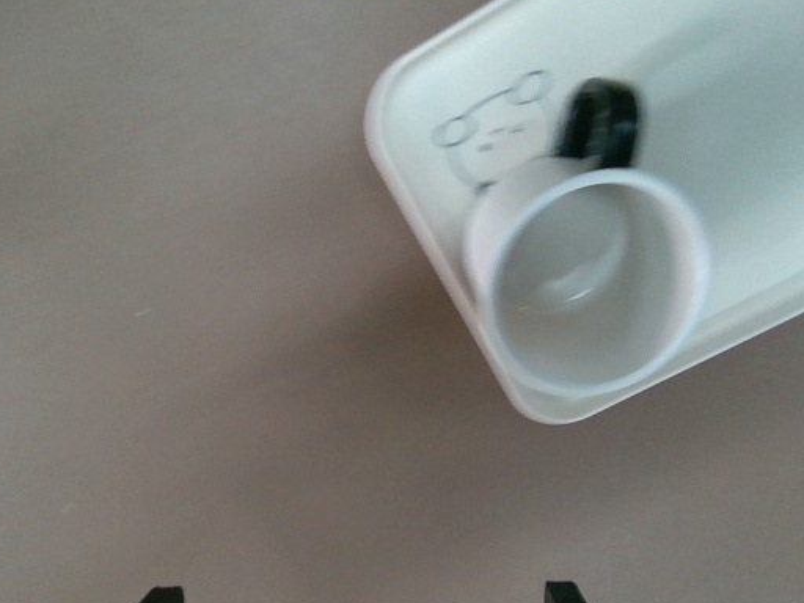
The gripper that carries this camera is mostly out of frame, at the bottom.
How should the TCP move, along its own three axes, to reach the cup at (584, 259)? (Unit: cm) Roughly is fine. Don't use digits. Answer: eleven centimetres to the right, eleven centimetres up and eighteen centimetres forward
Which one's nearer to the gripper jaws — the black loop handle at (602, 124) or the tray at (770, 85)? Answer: the black loop handle
